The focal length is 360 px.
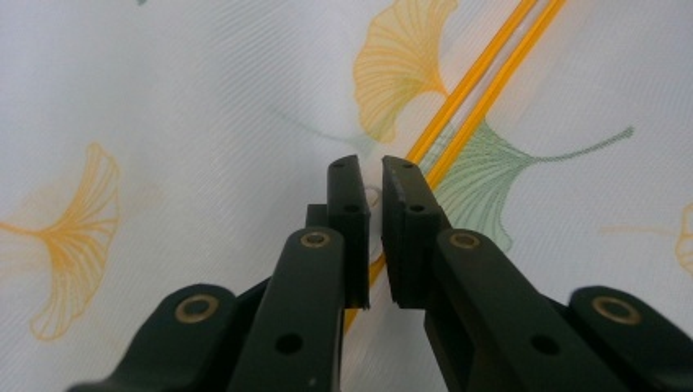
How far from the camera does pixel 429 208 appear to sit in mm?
76

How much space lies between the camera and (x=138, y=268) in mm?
108

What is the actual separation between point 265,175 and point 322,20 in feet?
0.192

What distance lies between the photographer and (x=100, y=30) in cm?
12.6

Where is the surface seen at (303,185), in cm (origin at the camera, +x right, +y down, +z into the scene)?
(-1.4, -0.4, 11.6)

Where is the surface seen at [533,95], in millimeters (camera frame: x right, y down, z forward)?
(66, -36, 124)

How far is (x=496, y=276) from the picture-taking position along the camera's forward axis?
0.201ft

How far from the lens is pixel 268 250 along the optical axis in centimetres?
11.1

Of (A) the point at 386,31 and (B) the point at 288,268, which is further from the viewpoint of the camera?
(A) the point at 386,31

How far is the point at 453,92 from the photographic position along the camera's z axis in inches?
4.87

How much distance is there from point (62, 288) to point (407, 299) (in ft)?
0.336

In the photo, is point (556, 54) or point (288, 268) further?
point (556, 54)

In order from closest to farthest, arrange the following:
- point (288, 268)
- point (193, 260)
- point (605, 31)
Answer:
point (288, 268)
point (193, 260)
point (605, 31)

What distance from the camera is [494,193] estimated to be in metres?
0.116

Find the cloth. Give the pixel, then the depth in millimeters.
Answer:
(203, 123), 119 millimeters

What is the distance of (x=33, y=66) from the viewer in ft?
0.400

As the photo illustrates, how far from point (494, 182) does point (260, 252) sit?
79mm

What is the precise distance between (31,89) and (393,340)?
0.478 ft
